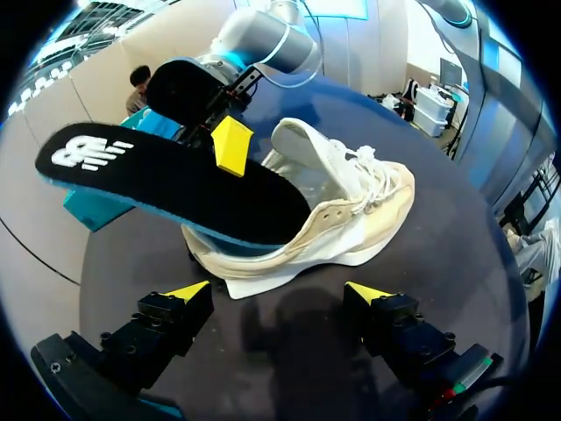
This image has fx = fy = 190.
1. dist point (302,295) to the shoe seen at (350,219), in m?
0.103 meters
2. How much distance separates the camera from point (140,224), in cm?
30.6 centimeters
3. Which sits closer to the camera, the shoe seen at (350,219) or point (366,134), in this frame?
The shoe seen at (350,219)
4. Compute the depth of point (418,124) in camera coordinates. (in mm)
1577 millimeters
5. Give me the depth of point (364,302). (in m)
0.076 meters
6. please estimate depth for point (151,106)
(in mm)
130 millimeters
